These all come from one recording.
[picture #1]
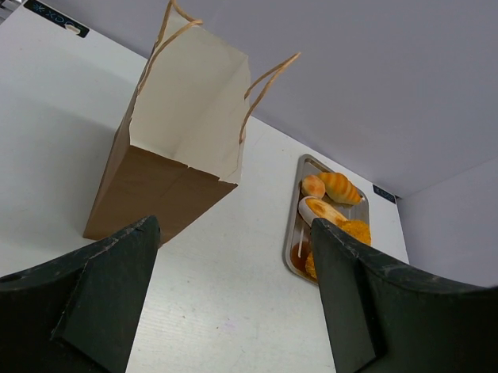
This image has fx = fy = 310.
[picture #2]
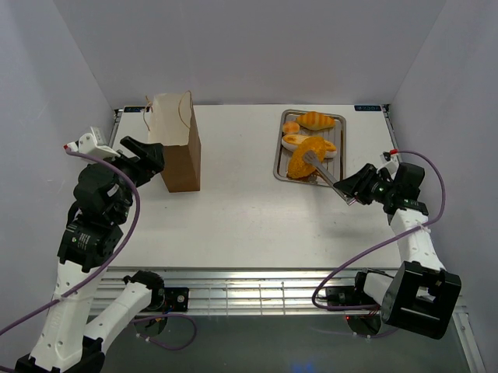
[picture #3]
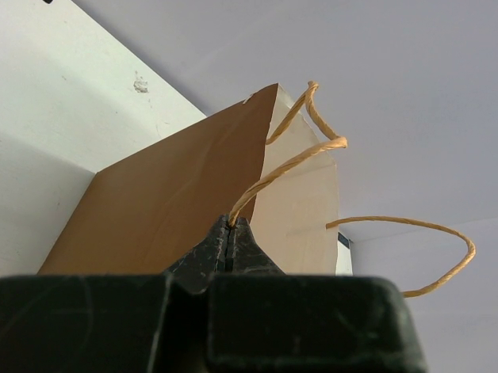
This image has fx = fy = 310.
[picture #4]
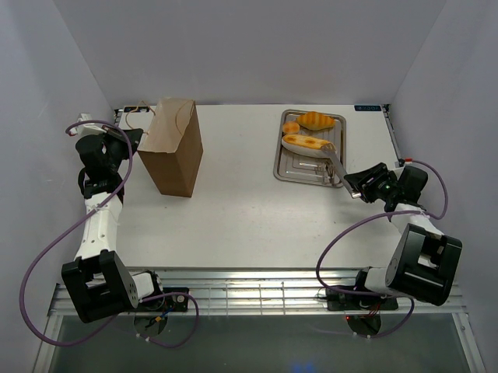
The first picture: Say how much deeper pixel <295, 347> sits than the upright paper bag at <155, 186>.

25.3 cm

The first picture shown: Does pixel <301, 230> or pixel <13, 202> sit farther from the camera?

pixel <301, 230>

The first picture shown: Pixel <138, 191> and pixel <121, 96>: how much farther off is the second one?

27.7 cm

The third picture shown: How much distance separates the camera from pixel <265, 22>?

46.2 cm

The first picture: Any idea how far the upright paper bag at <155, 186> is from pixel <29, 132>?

30.9 cm

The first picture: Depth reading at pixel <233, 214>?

63.4 cm

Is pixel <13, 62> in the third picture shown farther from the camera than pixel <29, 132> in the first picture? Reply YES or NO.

NO

